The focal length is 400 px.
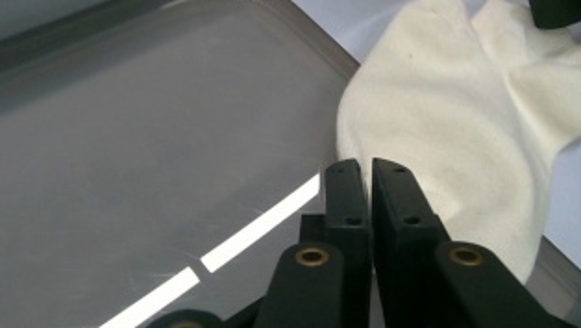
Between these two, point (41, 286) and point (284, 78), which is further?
point (284, 78)

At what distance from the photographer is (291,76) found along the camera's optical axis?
0.146 metres

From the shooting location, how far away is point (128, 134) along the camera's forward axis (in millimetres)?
127

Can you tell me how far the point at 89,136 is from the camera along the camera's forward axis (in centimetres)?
12.5

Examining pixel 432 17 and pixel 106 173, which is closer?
pixel 106 173

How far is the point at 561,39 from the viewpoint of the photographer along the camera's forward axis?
16.0 cm

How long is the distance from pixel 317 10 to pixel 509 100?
0.083 metres

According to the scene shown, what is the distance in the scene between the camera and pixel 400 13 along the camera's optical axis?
14.2 centimetres

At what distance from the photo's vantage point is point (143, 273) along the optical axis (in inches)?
4.25

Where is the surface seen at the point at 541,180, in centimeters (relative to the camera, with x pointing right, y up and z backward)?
(8.1, -0.5, -12.3)

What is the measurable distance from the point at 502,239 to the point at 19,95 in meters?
0.147

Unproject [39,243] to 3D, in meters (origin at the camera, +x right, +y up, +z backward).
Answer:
(-0.065, -0.021, -0.109)

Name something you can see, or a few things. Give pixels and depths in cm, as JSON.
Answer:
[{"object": "cream sock", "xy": [469, 115], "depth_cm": 11.6}]

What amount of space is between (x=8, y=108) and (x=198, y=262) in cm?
7.6

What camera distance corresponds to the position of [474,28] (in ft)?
0.504

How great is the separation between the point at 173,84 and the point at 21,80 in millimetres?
45

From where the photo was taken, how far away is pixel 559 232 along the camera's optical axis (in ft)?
0.420

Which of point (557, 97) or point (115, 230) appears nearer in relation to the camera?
point (115, 230)
